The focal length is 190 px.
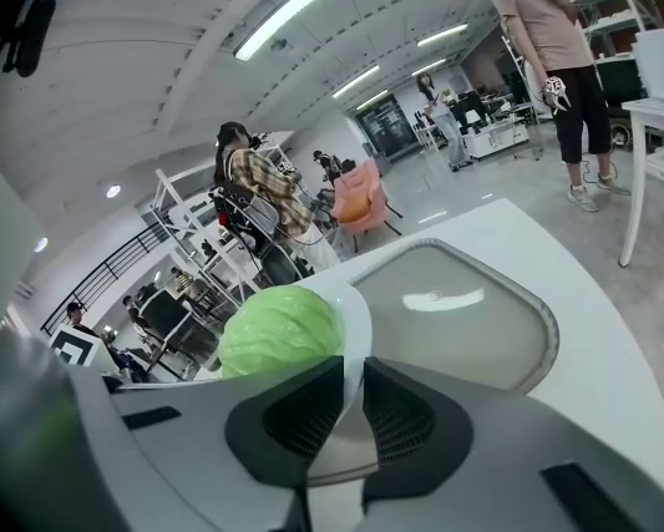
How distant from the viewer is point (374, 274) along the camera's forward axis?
0.305 metres

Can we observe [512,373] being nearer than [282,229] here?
Yes

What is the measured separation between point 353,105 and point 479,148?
3.824 meters

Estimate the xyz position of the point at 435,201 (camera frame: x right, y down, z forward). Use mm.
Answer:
(1280, -818, 2058)

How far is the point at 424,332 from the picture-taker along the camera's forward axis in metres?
0.169

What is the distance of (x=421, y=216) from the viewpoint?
197.2 centimetres

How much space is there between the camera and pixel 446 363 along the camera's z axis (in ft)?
0.428

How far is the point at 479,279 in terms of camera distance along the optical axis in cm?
16.5

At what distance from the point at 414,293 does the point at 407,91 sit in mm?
6219

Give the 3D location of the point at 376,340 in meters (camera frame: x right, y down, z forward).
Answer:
(0.049, 0.085, 0.201)

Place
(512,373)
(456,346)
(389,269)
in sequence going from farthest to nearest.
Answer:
(389,269)
(456,346)
(512,373)

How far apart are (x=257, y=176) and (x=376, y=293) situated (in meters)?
0.951

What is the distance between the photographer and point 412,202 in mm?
2411

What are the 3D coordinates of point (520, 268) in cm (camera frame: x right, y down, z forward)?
(19.5, 0.4, 14.0)

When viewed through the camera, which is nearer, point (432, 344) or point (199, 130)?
point (432, 344)

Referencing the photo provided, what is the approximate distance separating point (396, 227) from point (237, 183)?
1768 mm

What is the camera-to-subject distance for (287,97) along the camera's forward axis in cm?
303.4

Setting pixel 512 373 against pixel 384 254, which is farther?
pixel 384 254

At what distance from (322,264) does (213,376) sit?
0.858 metres

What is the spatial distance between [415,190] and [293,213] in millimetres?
2494

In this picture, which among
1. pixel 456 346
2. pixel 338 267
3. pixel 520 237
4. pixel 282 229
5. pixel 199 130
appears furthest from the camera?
pixel 199 130

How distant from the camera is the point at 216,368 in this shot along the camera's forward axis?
16.11 inches

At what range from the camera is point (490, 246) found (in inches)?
7.43
